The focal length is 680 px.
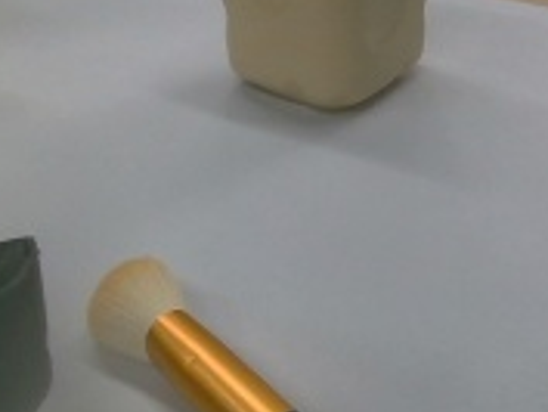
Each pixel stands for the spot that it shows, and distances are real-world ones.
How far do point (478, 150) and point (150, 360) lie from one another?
6.59 inches

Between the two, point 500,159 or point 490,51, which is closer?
point 500,159

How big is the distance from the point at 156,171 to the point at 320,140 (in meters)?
0.07

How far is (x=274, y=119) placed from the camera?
0.32 m

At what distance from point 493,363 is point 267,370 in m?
0.07

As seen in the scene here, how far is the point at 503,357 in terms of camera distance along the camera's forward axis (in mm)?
195

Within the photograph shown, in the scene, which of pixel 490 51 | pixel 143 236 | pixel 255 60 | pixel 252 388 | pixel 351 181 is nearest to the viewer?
pixel 252 388

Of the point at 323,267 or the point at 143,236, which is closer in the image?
the point at 323,267

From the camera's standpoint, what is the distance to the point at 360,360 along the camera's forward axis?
0.20 metres

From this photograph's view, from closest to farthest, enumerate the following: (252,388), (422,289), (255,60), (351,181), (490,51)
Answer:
1. (252,388)
2. (422,289)
3. (351,181)
4. (255,60)
5. (490,51)

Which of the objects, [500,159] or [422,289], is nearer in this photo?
[422,289]

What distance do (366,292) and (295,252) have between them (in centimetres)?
3.2

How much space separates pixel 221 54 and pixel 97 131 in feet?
0.31

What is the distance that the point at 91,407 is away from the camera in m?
0.19

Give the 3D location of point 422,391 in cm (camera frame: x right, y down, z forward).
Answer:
(4.2, 5.2, 18.7)

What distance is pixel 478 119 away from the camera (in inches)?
11.98

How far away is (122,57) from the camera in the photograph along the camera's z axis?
38.4 cm

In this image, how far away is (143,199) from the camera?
0.27 meters

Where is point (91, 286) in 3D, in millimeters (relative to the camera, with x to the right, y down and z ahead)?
(-62, 27, 232)

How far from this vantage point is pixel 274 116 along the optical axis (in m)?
0.32

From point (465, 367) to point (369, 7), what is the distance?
162 millimetres

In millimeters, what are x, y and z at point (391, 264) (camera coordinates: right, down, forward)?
(41, 20, 230)

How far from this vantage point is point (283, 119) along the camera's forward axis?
1.034 feet
